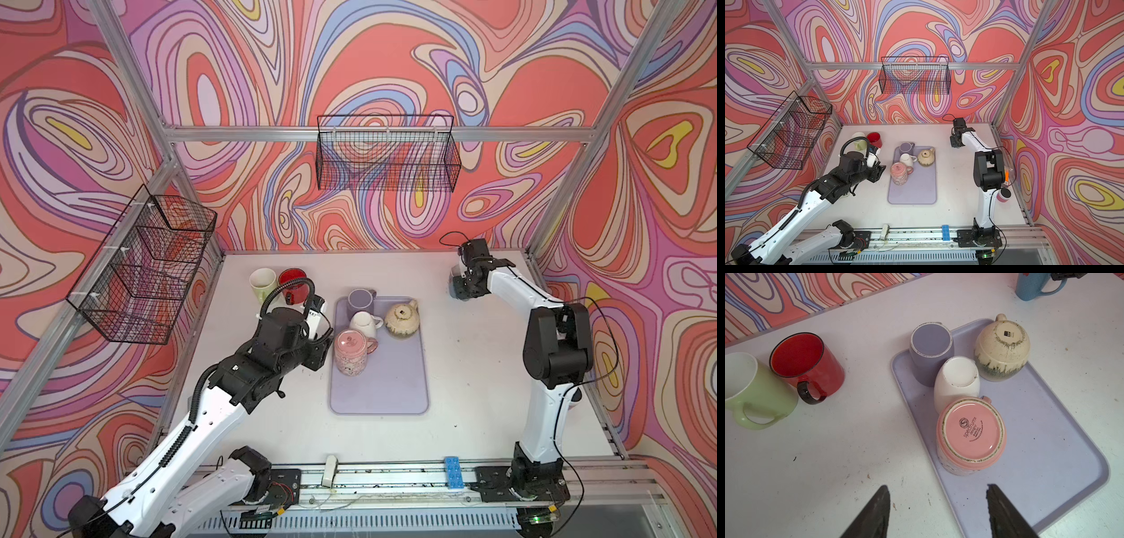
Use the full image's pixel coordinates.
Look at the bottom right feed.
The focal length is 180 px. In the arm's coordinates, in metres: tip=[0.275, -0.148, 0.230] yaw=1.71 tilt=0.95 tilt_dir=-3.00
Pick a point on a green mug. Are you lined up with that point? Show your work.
Green mug: at (738, 383)
Going straight down, the gripper lands at: (937, 496)
Error right in the image: about -0.343 m
Error up in the image: about 0.166 m
Image right, in the arm's axes = (cos(yaw), sin(yaw)) = (cos(1.71), sin(1.71)) = (-0.139, 0.990)
Image up, in the arm's axes = (-sin(yaw), cos(yaw)) = (-0.990, -0.139)
Move = error right * image right + error up * image up = -0.343 * (-0.139, 0.990) + 0.166 * (-0.990, -0.139) = (-0.117, -0.363) m
New position = tip + move = (0.275, -0.148) + (-0.117, -0.363) = (0.158, -0.511) m
Length of the move = sqrt((-0.117)^2 + (-0.363)^2) = 0.381 m
Lined up (within 0.02 m)? 0.381 >= 0.02, so no
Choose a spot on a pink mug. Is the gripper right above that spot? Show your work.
Pink mug: at (970, 431)
Going straight down, the gripper lands at: (937, 496)
Error right in the image: about 0.040 m
Error up in the image: about 0.065 m
Image right, in the arm's axes = (cos(yaw), sin(yaw)) = (cos(1.71), sin(1.71)) = (-0.139, 0.990)
Image up, in the arm's axes = (-sin(yaw), cos(yaw)) = (-0.990, -0.139)
Move = error right * image right + error up * image up = 0.040 * (-0.139, 0.990) + 0.065 * (-0.990, -0.139) = (-0.070, 0.031) m
New position = tip + move = (0.275, -0.148) + (-0.070, 0.031) = (0.205, -0.117) m
Length of the move = sqrt((-0.070)^2 + 0.031^2) = 0.077 m
Lined up (within 0.02 m)? 0.077 >= 0.02, so no
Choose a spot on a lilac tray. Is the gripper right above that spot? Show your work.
Lilac tray: at (1054, 459)
Going straight down, the gripper lands at: (937, 496)
Error right in the image: about 0.203 m
Error up in the image: about 0.051 m
Image right, in the arm's axes = (cos(yaw), sin(yaw)) = (cos(1.71), sin(1.71)) = (-0.139, 0.990)
Image up, in the arm's axes = (-sin(yaw), cos(yaw)) = (-0.990, -0.139)
Move = error right * image right + error up * image up = 0.203 * (-0.139, 0.990) + 0.051 * (-0.990, -0.139) = (-0.079, 0.194) m
New position = tip + move = (0.275, -0.148) + (-0.079, 0.194) = (0.196, 0.046) m
Length of the move = sqrt((-0.079)^2 + 0.194^2) = 0.209 m
Lined up (within 0.02 m)? 0.209 >= 0.02, so no
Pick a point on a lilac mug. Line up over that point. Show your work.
Lilac mug: at (930, 343)
Going straight down, the gripper lands at: (937, 496)
Error right in the image: about -0.010 m
Error up in the image: about 0.217 m
Image right, in the arm's axes = (cos(yaw), sin(yaw)) = (cos(1.71), sin(1.71)) = (-0.139, 0.990)
Image up, in the arm's axes = (-sin(yaw), cos(yaw)) = (-0.990, -0.139)
Move = error right * image right + error up * image up = -0.010 * (-0.139, 0.990) + 0.217 * (-0.990, -0.139) = (-0.213, -0.040) m
New position = tip + move = (0.275, -0.148) + (-0.213, -0.040) = (0.062, -0.188) m
Length of the move = sqrt((-0.213)^2 + (-0.040)^2) = 0.217 m
Lined up before moving (within 0.02 m)? 0.217 >= 0.02, so no
